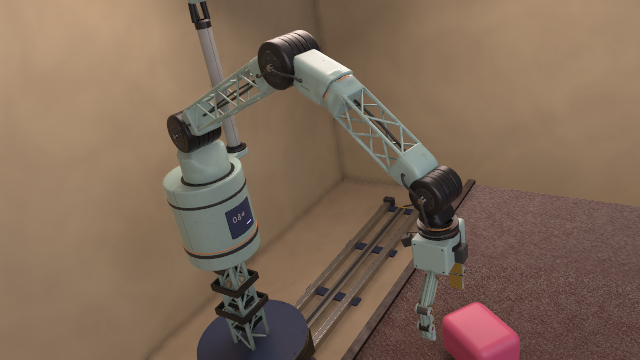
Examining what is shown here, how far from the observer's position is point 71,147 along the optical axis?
2.130m

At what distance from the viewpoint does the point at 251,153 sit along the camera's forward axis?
307.2 centimetres

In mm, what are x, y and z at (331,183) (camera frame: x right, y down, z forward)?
(87, 26, 3874)

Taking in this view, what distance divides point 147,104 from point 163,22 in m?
0.396

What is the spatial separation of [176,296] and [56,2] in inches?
59.71

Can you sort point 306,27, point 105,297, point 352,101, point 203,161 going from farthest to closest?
point 306,27 → point 105,297 → point 203,161 → point 352,101

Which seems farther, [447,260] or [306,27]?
[306,27]

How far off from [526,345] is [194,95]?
77.15 inches

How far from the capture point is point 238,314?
2111mm

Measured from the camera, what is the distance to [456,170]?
3.415m

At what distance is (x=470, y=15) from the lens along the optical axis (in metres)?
2.888

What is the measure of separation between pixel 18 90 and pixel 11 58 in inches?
4.61

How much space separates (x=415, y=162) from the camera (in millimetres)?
1061

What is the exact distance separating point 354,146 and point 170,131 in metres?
2.171

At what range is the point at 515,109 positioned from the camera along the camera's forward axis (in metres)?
3.004

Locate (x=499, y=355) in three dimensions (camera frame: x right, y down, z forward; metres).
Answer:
(0.425, 0.415, 1.217)

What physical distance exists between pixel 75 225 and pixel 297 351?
1.081 meters

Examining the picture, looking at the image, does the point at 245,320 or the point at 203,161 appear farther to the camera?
the point at 245,320

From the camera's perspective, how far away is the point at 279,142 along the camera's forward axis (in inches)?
129.23

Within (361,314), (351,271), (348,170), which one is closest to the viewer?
(361,314)

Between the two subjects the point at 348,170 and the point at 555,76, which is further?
the point at 348,170

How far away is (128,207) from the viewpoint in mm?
2400

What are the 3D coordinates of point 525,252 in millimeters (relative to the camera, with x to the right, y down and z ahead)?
(671, 237, 1678)
